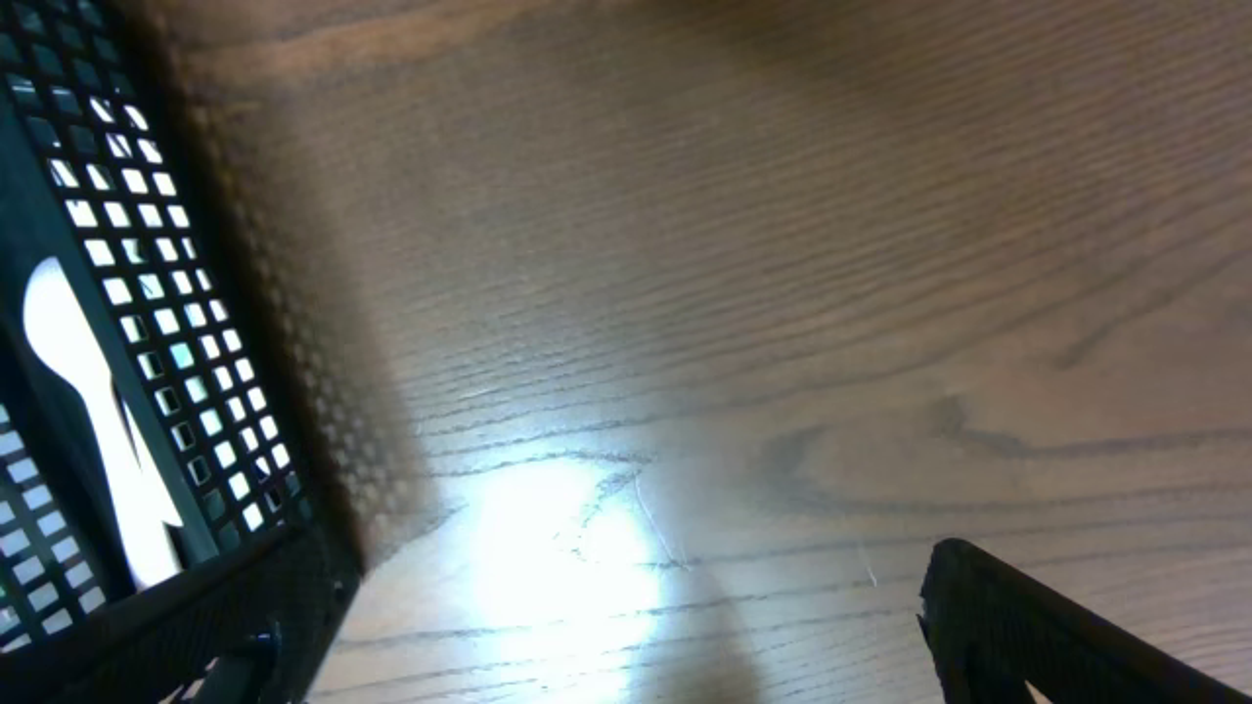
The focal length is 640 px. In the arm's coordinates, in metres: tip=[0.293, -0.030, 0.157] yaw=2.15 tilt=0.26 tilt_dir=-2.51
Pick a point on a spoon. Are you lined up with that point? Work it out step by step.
Spoon: at (59, 333)
Spot straight below the gripper: (627, 363)
Gap right in the picture ≈ -0.231 m
Gap up in the picture ≈ 0.012 m
Picture right, in the arm's axes = (cos(yaw), sin(yaw)) = (cos(2.15), sin(2.15)) = (-0.547, 0.837)
Picture up, in the arm's axes = (-sin(yaw), cos(yaw)) = (-0.837, -0.547)
Move = gap right * picture right + gap up * picture up = -0.231 * (-0.547, 0.837) + 0.012 * (-0.837, -0.547) = (0.116, -0.200) m
Target = tip + move = (0.293, -0.030) + (0.116, -0.200) = (0.409, -0.230) m
Length of the move = sqrt(0.116^2 + (-0.200)^2) = 0.231 m
Lined up (within 0.02 m)? 0.231 >= 0.02, so no
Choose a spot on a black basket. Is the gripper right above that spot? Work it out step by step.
Black basket: at (102, 208)
Spot straight below the gripper: (627, 363)
Gap right in the picture ≈ -0.163 m
Gap up in the picture ≈ 0.059 m
Picture right, in the arm's axes = (cos(yaw), sin(yaw)) = (cos(2.15), sin(2.15)) = (-0.547, 0.837)
Picture up, in the arm's axes = (-sin(yaw), cos(yaw)) = (-0.837, -0.547)
Move = gap right * picture right + gap up * picture up = -0.163 * (-0.547, 0.837) + 0.059 * (-0.837, -0.547) = (0.040, -0.169) m
Target = tip + move = (0.293, -0.030) + (0.040, -0.169) = (0.333, -0.199) m
Length of the move = sqrt(0.040^2 + (-0.169)^2) = 0.174 m
Lined up (within 0.02 m)? 0.174 >= 0.02, so no
